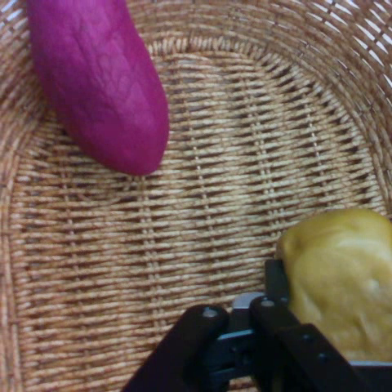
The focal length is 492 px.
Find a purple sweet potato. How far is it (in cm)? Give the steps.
Position in the image: (98, 81)
Opposite edges: (52, 102), (150, 59)
Size in the image = sqrt((150 - 52)^2 + (102 - 59)^2) = 107 px
Physical size ≈ 4.5 cm
Distance from the camera = focal length * physical size / size in the image = 492 * 4.5 / 107 = 20.7 cm
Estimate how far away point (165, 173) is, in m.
0.239
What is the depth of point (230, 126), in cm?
24.6
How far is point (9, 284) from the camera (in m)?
0.219
